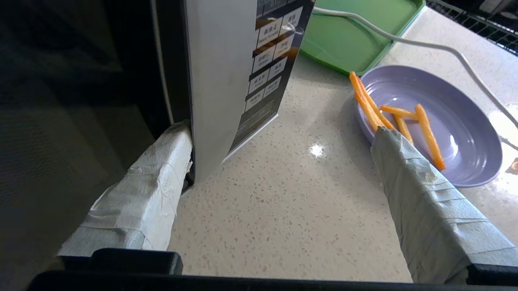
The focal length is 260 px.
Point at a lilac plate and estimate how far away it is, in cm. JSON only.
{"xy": [402, 86], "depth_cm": 37.0}
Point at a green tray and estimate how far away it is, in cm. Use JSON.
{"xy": [340, 43], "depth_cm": 40.4}
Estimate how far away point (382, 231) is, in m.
0.25
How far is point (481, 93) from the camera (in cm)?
41.3
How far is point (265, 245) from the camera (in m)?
0.22
